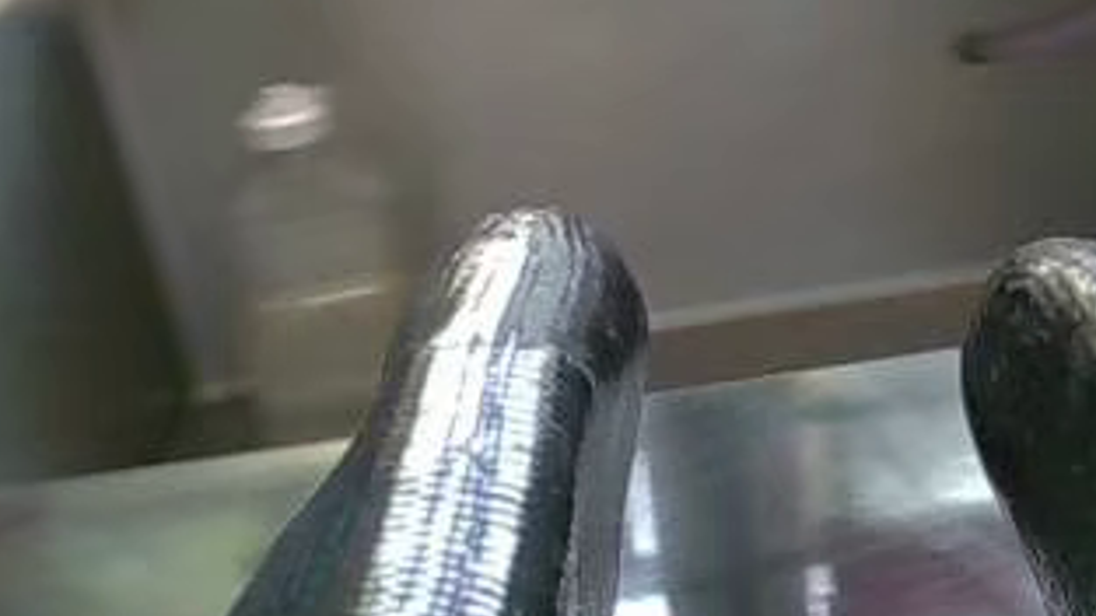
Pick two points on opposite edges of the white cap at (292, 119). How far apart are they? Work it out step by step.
True size ~ 3.5 cm
Edges: (243, 119), (330, 119)
Size in pixels = 330 - 243 = 87 px
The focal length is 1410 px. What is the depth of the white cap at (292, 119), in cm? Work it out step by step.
Distance = focal length * true size / size in pixels = 1410 * 3.5 / 87 = 56.7 cm
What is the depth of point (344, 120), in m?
0.630
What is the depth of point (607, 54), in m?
0.633
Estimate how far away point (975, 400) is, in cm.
10.6
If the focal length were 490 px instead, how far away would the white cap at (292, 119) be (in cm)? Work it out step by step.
Distance = focal length * true size / size in pixels = 490 * 3.5 / 87 = 19.7 cm
